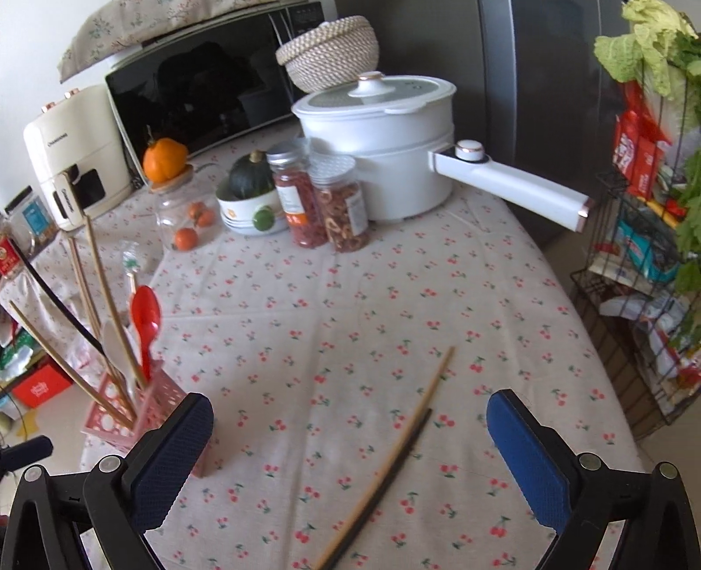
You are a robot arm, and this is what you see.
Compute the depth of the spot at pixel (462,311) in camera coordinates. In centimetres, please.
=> The depth is 34.3 cm.
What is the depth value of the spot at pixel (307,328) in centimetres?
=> Maybe 36.5 cm.
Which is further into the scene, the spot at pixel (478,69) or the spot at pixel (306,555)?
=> That would be the spot at pixel (478,69).
